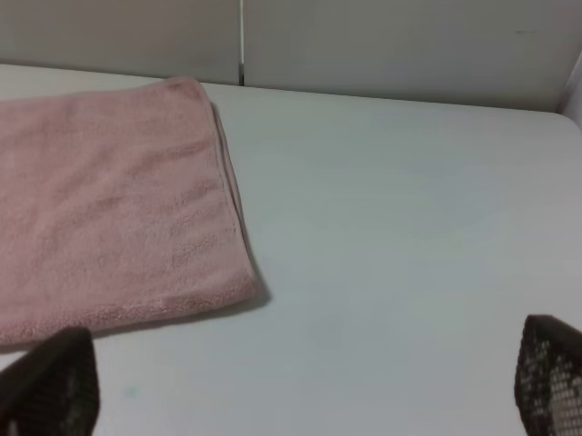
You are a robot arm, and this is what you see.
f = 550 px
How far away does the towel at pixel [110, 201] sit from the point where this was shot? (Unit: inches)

Close to 20.2 inches.

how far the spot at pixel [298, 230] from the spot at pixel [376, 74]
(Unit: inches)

Roughly 11.8 inches.

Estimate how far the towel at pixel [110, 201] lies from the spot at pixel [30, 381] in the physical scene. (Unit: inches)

They're about 17.5 inches apart.

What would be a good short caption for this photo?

Pink cloth on a white table

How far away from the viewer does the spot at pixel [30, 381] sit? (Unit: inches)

Approximately 3.5 inches.

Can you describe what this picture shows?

A pink cloth lies on the left side of a plain white table, with dark gripper parts at the lower corners and a grey panel behind.

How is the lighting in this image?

Soft and fairly even

